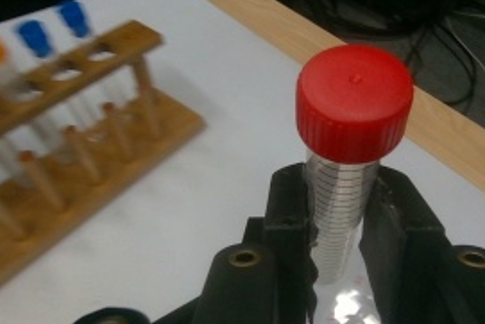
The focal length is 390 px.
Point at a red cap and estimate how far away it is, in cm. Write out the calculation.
Position in the image: (355, 90)
Edges: (355, 45), (355, 162)
Apparent size = 162 − 45 = 117 px
True size ≈ 1.8 cm
Depth = focal length × true size ÷ apparent size = 390 × 1.8 ÷ 117 = 6.0 cm
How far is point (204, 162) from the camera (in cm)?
33.7
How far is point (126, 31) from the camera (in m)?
0.304
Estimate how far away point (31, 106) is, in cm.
24.8
